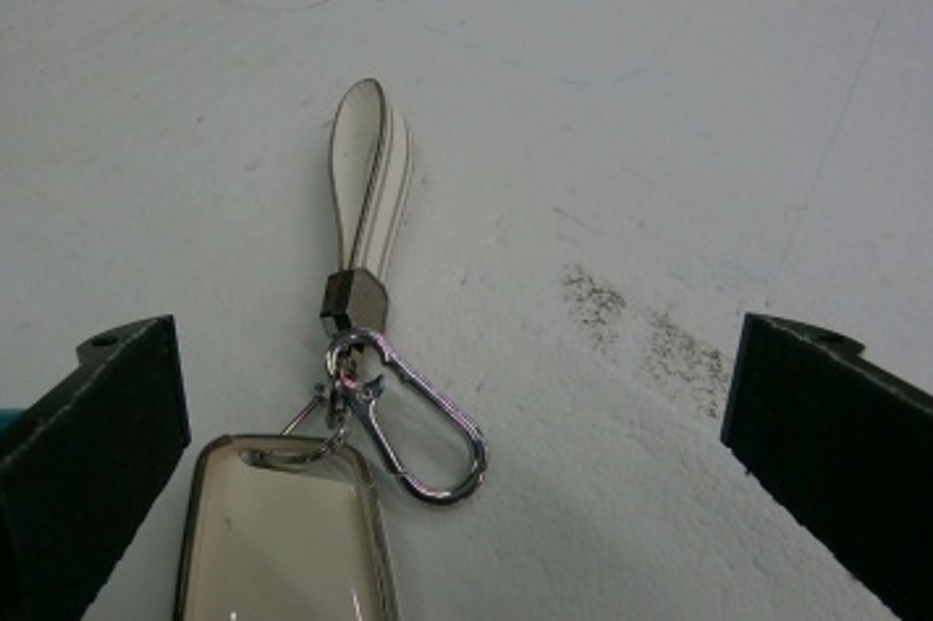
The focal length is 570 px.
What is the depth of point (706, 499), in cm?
13.0
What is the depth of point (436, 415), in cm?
13.9
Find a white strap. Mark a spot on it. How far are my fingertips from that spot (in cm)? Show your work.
Where the fingertips would meet: at (437, 347), depth ≈ 11.2 cm
White strap: at (370, 137), depth ≈ 17.0 cm
Forward = object depth - fingertip depth = 17.0 - 11.2 = 5.8 cm
Right of the fingertips ≈ -1.5 cm
Down from the fingertips ≈ -5.9 cm
Total distance = sqrt(forward^2 + right^2 + down^2) = sqrt(5.8^2 + (-1.5)^2 + (-5.9)^2) = 8.4 cm
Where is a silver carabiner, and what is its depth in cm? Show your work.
Location: (360, 394)
Edges: (331, 348), (472, 489)
Apparent size = sqrt((472 - 331)^2 + (489 - 348)^2) = 199 px
Actual size ≈ 4.5 cm
Distance = focal length * actual size / apparent size = 570 * 4.5 / 199 = 12.9 cm
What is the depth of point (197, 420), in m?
0.134
